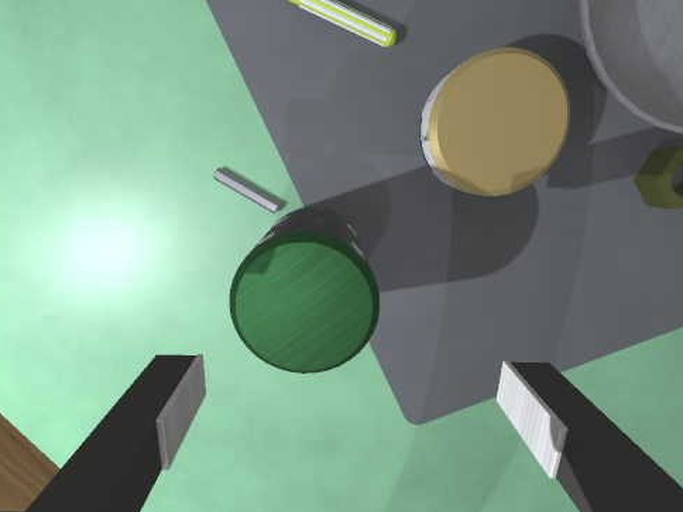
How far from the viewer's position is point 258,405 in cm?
32.1

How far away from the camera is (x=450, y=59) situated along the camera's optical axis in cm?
26.3

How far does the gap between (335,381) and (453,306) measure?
0.114 meters

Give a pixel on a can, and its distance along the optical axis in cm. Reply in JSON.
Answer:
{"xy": [305, 294], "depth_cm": 18.2}

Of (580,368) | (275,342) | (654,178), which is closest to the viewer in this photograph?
(275,342)

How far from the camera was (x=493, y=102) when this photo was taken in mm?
237

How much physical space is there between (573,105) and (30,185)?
0.386 m

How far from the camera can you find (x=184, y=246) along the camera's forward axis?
0.288 meters

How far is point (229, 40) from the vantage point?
256 millimetres

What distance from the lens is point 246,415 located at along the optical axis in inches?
12.72

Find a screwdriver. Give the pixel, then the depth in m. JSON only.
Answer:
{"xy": [312, 2], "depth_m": 0.243}

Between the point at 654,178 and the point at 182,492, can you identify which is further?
the point at 182,492

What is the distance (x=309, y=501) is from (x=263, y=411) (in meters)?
0.103

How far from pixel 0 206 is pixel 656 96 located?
456 mm

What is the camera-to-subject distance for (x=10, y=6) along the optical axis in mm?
248

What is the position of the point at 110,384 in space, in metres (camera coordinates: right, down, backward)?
(-0.195, 0.109, -0.313)

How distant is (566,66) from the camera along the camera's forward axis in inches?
10.51

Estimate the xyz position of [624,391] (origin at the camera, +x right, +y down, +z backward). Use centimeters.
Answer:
(23.3, 11.4, -32.7)
